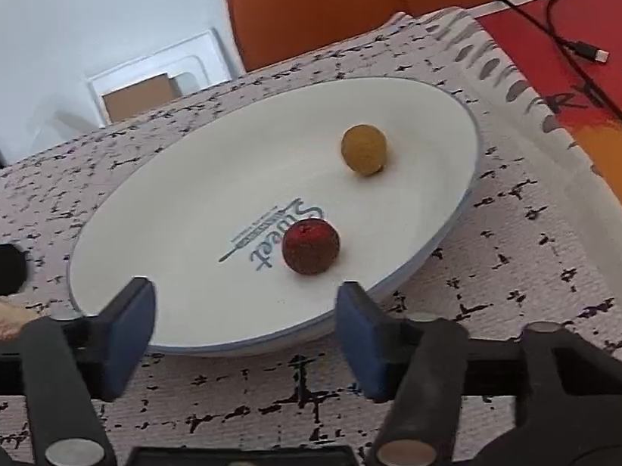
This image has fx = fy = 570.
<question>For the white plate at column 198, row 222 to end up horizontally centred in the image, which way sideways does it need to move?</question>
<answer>Right.</answer>
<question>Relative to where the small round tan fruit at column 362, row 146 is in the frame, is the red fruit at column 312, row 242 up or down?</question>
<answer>Down.</answer>
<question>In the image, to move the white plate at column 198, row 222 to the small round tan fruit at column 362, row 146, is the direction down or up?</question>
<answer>Up.</answer>
